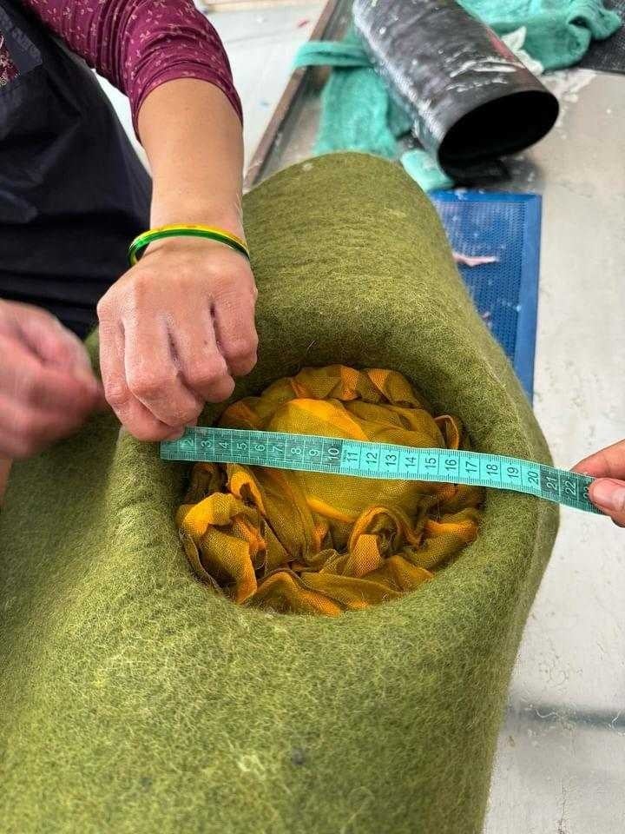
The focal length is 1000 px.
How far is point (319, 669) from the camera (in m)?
0.453
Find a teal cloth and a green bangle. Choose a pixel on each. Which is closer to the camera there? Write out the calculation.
Teal cloth: pixel (354, 100), depth ≈ 126.5 cm
Green bangle: pixel (184, 233), depth ≈ 53.1 cm
Comparison: 53.1 < 126.5
Answer: green bangle
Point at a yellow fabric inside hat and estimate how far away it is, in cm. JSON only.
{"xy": [323, 509], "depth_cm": 54.2}
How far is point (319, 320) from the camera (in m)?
0.581
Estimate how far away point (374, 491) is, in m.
0.542
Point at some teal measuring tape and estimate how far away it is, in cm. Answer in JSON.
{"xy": [379, 462], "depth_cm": 52.8}
